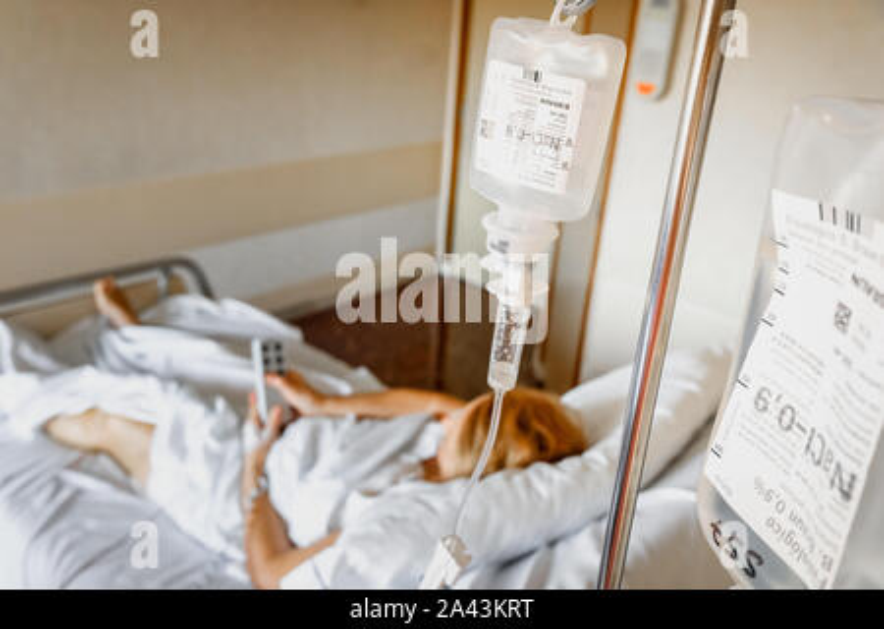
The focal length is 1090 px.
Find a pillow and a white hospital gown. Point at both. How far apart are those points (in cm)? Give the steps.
Pillow: pixel (519, 492), depth ≈ 161.4 cm
White hospital gown: pixel (293, 470), depth ≈ 191.0 cm
Offset in the image plane ≈ 37.6 cm
Depth offset = 191.0 - 161.4 = 29.6 cm
Distance = sqrt(offset in the image plane^2 + depth offset^2) = sqrt(37.6^2 + 29.6^2) = 47.9 cm
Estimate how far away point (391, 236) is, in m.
2.413
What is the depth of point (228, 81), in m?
1.798
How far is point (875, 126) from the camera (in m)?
0.845
